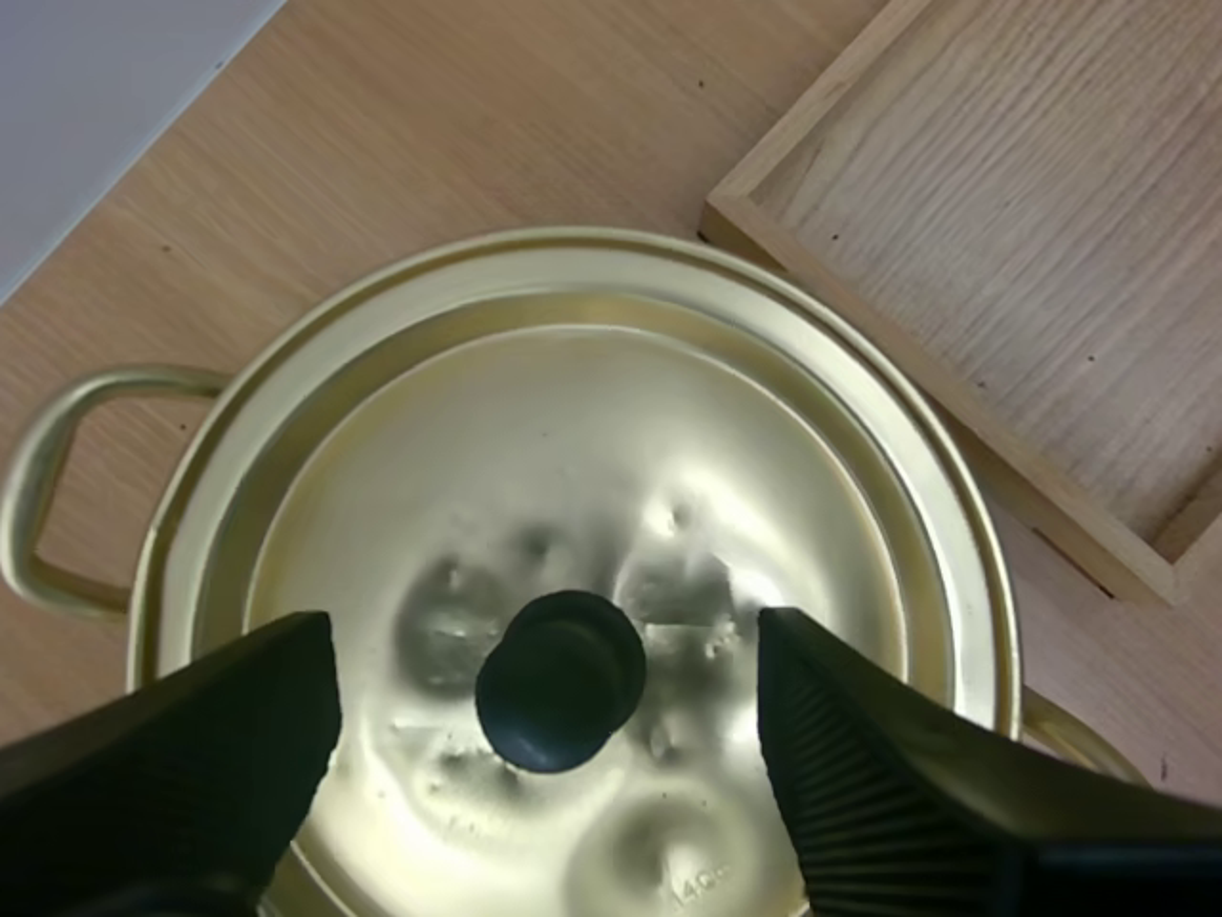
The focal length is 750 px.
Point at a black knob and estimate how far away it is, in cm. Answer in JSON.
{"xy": [558, 681], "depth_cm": 11.4}
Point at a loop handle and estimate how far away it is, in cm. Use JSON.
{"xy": [48, 488], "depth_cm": 13.5}
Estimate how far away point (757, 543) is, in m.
0.144
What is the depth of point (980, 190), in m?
0.210
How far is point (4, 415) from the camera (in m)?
0.225
